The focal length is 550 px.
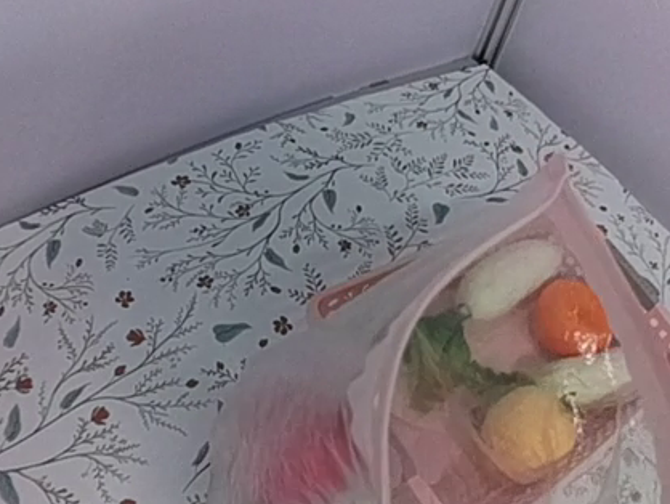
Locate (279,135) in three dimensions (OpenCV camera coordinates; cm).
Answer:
(-6.4, -13.2, 61.0)

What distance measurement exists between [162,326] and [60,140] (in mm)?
210

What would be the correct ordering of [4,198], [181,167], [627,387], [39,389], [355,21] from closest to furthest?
1. [39,389]
2. [627,387]
3. [4,198]
4. [181,167]
5. [355,21]

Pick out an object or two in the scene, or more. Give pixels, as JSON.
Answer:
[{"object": "zipper", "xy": [385, 424]}]

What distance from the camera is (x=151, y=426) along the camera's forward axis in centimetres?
39.6

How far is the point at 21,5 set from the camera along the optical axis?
35.9cm

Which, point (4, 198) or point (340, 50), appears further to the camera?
point (340, 50)

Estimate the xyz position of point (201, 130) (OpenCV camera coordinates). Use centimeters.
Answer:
(-15.1, -13.5, 59.3)

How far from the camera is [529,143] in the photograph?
0.677m

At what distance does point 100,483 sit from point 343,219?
33.5 centimetres

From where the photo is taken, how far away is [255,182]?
1.842 feet

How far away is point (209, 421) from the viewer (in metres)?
0.407

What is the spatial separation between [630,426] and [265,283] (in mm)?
368

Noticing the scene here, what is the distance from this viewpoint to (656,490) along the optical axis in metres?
0.410

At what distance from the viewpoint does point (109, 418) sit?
0.394m

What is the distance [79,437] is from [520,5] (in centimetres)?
79.2

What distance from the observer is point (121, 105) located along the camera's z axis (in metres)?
0.498

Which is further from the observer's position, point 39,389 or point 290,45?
point 290,45
